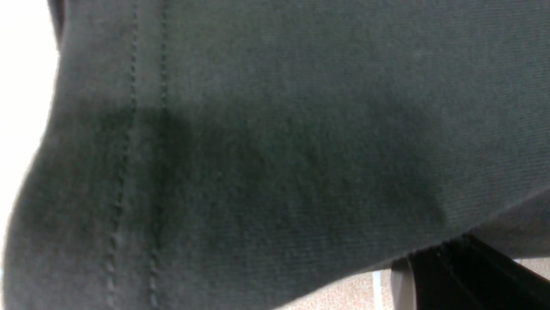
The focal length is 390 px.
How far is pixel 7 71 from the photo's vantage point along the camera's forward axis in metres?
0.109

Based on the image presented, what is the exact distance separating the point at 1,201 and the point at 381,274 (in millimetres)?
119

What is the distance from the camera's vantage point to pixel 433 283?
0.265ft

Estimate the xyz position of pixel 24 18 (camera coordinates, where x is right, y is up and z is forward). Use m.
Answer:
(-0.069, 0.038, 0.106)

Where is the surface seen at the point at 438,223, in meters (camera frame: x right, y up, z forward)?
(0.033, -0.013, 0.080)

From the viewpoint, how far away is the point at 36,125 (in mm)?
112

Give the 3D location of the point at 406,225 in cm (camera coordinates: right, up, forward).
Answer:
(2.6, -1.3, 7.9)

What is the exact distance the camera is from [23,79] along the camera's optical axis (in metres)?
0.109

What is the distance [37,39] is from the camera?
0.352 ft

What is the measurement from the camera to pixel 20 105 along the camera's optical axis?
0.363 ft

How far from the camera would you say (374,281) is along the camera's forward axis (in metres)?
0.128

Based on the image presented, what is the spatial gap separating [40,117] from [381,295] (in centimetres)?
11.8

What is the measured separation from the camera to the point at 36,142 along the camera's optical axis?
113 millimetres

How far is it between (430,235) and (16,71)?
0.377 feet

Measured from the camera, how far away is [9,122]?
0.366ft
